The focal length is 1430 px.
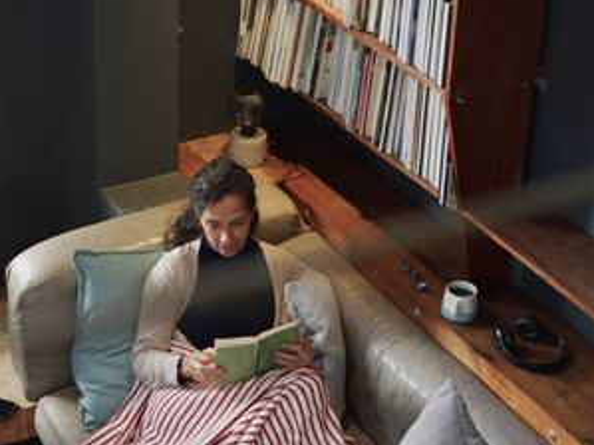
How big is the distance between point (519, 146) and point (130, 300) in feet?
3.20

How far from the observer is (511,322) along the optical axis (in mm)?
3392

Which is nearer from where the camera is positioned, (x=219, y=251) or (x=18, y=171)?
(x=219, y=251)

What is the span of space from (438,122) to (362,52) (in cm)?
40

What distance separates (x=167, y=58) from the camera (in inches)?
151

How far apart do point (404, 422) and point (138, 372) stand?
2.07 ft

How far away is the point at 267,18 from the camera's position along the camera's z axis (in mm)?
3938

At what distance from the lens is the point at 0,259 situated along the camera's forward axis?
13.4ft

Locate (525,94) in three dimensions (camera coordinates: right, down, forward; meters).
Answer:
(0.52, -0.29, 3.24)

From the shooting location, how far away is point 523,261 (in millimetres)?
3158

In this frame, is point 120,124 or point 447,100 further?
point 120,124

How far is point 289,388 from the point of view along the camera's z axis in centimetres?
326

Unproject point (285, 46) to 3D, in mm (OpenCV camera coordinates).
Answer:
(-32, -476, 3868)

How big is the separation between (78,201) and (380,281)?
96 cm

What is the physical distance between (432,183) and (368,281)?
319 millimetres

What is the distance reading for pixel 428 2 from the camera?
3225mm

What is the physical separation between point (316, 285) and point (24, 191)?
1.08 metres

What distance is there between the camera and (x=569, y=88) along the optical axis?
10.5 ft

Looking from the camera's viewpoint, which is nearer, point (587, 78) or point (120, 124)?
point (587, 78)

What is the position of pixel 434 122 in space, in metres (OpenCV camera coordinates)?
(0.32, -0.23, 3.33)

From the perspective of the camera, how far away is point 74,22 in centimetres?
377
